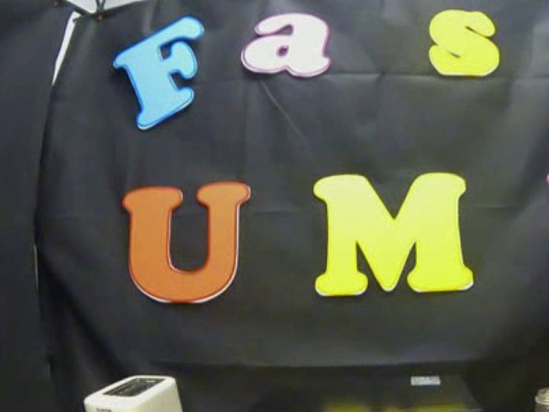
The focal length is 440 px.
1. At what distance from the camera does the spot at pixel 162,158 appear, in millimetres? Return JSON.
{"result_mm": 1019}
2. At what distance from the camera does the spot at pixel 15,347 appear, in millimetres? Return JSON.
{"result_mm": 830}
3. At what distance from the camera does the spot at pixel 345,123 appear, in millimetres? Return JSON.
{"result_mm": 959}
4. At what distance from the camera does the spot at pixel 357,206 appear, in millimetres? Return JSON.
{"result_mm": 913}
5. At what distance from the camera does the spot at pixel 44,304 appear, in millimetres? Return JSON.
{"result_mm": 954}
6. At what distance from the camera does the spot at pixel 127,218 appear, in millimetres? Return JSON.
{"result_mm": 1007}
